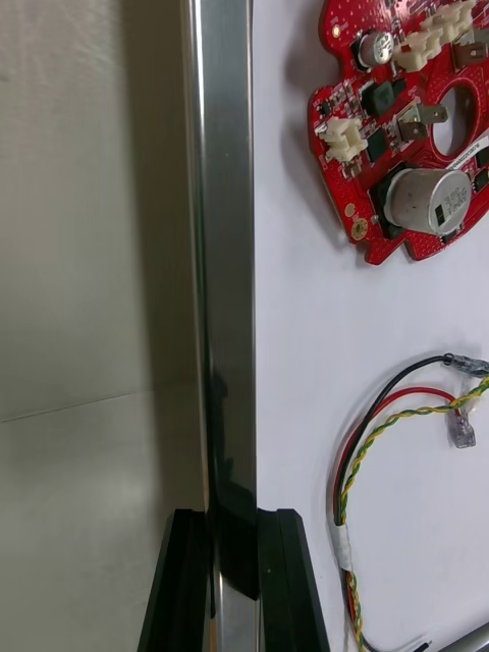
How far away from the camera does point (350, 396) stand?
139mm

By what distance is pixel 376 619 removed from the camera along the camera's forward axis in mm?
179

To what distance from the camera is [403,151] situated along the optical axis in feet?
0.384

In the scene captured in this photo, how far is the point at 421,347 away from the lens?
0.147 metres

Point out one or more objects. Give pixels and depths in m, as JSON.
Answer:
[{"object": "red circuit board", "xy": [397, 132], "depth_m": 0.114}]

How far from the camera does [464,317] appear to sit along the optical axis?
153mm

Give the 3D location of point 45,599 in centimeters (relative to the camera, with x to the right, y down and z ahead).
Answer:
(-5.2, 7.5, 10.9)

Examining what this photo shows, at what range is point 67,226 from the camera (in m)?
0.090

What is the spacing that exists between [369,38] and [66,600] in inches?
6.73

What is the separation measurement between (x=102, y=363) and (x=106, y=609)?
3.03 inches

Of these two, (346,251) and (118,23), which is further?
(346,251)

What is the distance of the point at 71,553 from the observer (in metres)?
0.109

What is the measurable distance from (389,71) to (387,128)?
14 mm

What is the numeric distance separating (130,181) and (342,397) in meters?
0.095

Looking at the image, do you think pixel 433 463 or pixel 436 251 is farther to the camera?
pixel 433 463

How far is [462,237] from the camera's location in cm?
14.2

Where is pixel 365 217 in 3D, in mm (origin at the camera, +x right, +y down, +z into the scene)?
(38, -32, 118)

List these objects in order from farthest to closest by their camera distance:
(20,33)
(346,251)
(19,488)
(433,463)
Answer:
1. (433,463)
2. (346,251)
3. (19,488)
4. (20,33)
